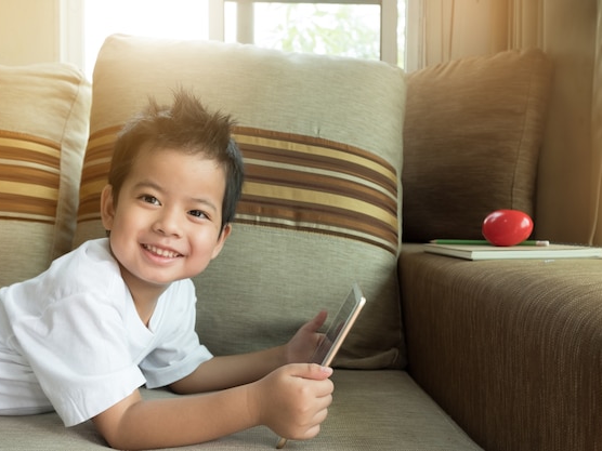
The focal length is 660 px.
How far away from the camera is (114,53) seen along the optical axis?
1269 mm

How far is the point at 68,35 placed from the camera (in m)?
1.96

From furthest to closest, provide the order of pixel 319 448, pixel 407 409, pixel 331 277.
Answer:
1. pixel 331 277
2. pixel 407 409
3. pixel 319 448

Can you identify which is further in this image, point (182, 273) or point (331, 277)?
point (331, 277)

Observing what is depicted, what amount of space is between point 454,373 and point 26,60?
5.06ft

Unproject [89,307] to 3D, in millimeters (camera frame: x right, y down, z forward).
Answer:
(-263, 102, 814)

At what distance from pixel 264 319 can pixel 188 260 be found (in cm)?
25

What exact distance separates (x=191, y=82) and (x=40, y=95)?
323mm

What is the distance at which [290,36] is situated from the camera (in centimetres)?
201

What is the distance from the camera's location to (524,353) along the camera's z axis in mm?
739

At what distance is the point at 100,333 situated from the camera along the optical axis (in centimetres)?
81

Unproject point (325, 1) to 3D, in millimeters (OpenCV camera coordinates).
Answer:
(74, -682, 2010)

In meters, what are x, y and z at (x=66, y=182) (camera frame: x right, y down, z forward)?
(-0.46, -0.08, 1.27)

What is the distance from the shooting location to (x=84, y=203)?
1207 millimetres

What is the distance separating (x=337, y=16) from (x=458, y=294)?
1318mm

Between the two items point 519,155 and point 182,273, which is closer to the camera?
point 182,273

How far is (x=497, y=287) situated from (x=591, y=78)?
0.81 metres

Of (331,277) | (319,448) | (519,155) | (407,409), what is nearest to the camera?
(319,448)

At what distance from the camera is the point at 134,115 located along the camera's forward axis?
46.5 inches

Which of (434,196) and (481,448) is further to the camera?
(434,196)

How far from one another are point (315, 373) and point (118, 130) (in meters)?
0.66

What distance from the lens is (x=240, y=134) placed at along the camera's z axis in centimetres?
117

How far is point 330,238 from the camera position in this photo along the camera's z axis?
45.3 inches
